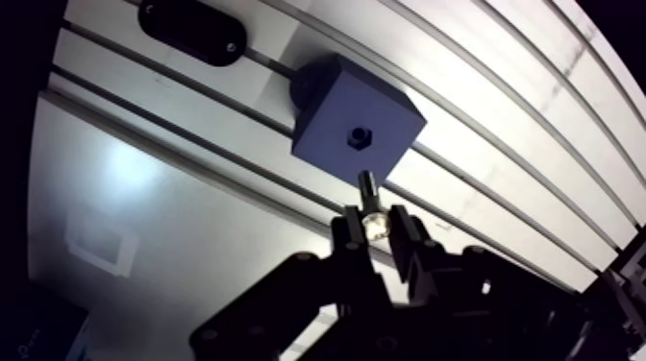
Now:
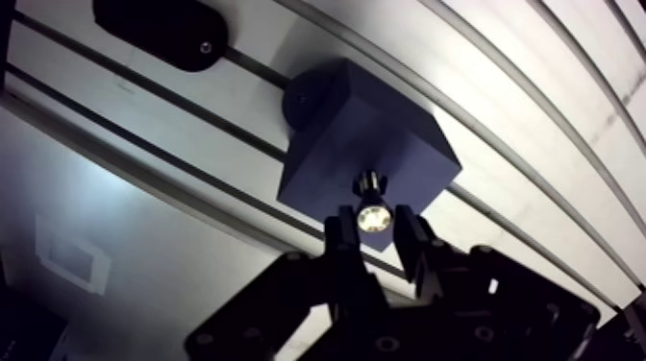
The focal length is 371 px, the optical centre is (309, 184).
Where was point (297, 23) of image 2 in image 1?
[299, 28]
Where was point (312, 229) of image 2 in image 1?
[321, 198]
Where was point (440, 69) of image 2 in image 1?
[409, 58]
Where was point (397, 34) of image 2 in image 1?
[375, 32]
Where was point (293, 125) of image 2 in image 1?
[298, 106]
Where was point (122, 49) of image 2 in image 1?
[160, 50]
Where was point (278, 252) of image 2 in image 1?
[290, 220]
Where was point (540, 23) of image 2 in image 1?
[486, 17]
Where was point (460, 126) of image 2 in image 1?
[429, 101]
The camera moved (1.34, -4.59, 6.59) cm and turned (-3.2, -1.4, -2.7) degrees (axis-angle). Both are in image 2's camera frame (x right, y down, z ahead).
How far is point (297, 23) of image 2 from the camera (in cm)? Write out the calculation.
Same point in image 1: (299, 28)
Lens distortion: too large to triangulate
Estimated depth ≈ 21.6 cm
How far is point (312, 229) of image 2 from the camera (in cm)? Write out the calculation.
Same point in image 1: (321, 198)
Lens distortion: small
Corrected for the turn = (321, 198) rotated by (3.2, 1.4, 2.7) degrees = (330, 178)
Parallax in y = 178 − 229 = -51 px
Pixels from centre = 178 − 184 = -6 px
Depth = (focal length × move down − pixels from centre × move ahead) / parallax = (371 × (-4.59) − (-6) × 6.59) / (-51) = (-1702.89 − (-39.54)) / (-51) = -1663.35 / (-51) = 32.6 cm
